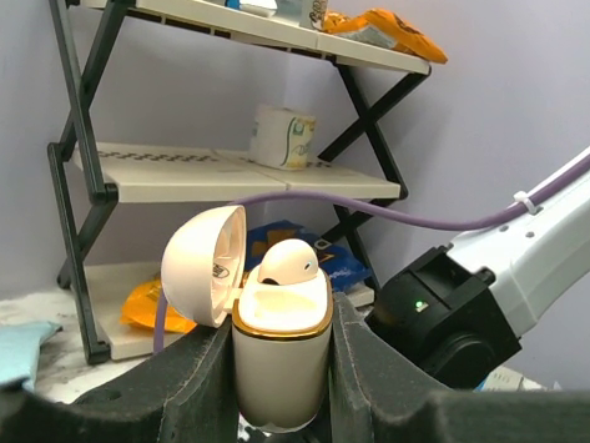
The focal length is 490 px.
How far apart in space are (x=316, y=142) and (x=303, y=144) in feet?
0.599

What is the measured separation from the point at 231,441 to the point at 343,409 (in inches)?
1.86

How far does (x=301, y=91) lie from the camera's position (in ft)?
3.317

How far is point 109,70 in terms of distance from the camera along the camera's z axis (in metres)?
0.738

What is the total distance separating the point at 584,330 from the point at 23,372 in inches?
30.09

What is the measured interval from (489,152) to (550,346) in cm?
32.9

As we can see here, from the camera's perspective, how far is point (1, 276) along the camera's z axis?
2.348ft

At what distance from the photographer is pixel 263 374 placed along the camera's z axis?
0.102 metres

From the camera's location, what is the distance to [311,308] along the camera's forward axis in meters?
0.109

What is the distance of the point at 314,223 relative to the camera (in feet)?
3.367

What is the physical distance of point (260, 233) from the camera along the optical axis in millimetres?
976

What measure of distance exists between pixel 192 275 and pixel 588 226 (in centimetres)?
27.0

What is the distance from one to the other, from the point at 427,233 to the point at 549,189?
1.894 feet

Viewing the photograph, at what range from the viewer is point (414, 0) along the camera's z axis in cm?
84.8

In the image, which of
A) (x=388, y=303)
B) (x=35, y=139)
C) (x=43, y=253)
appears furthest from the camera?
(x=43, y=253)

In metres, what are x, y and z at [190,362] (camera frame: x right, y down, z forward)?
(-0.020, 0.027, 0.091)

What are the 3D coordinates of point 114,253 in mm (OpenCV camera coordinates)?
(-306, 55, 833)

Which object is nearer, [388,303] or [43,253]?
[388,303]

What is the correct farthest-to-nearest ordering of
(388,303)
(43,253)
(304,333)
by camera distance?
(43,253)
(388,303)
(304,333)

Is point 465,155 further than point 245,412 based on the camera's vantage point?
Yes

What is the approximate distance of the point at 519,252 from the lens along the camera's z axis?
0.284m

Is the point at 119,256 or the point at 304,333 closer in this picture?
the point at 304,333

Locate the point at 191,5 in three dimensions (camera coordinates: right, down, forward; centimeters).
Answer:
(-10.9, -22.7, 52.6)
